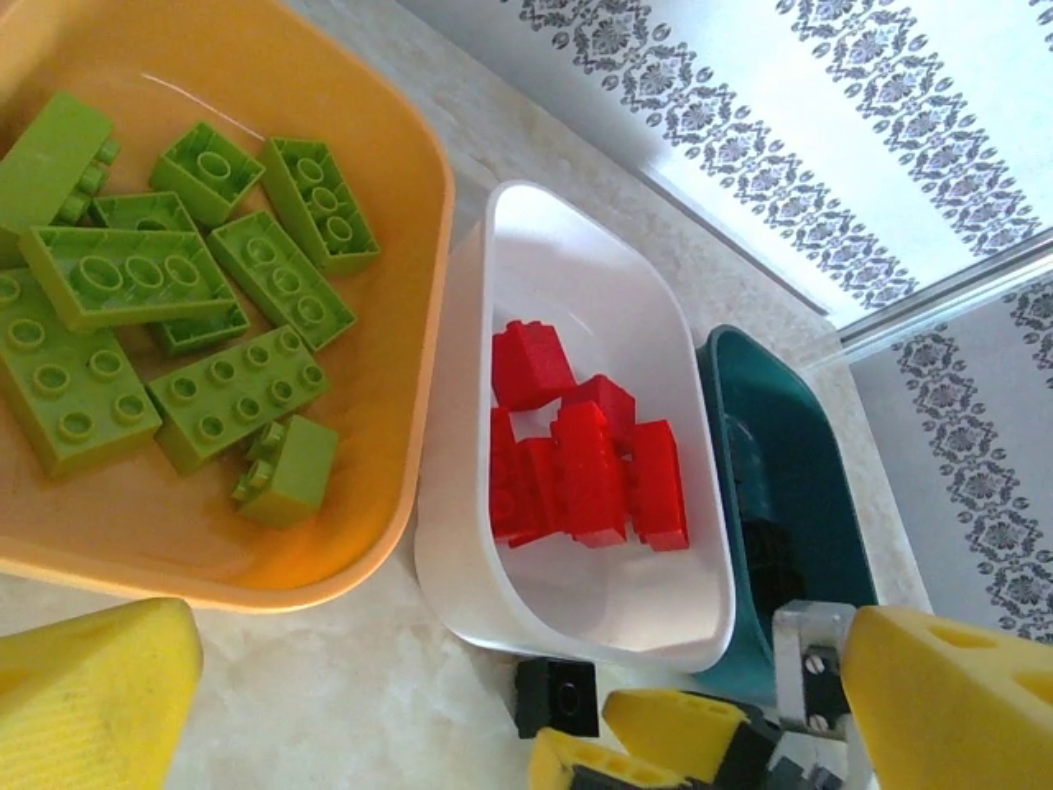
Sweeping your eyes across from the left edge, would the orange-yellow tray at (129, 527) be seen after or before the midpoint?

before

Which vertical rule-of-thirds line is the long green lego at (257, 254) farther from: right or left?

right

